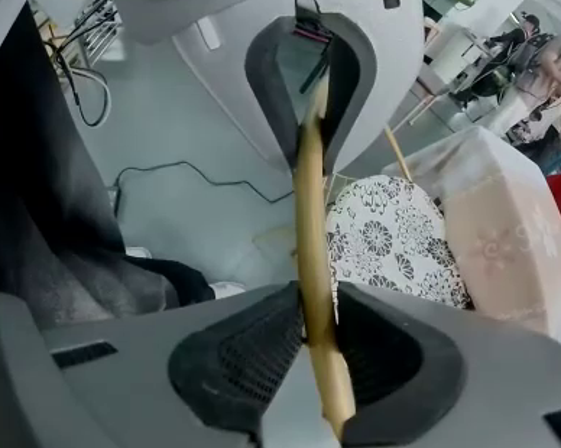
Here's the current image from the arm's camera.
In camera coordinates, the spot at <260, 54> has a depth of 9 centimetres.
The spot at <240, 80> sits 9 centimetres from the camera.
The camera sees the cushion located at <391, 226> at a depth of 43 centimetres.
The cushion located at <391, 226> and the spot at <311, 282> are 40 centimetres apart.
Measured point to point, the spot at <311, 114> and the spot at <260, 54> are 5 centimetres apart.
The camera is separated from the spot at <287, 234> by 87 centimetres.
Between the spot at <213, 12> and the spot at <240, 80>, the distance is 3 centimetres.
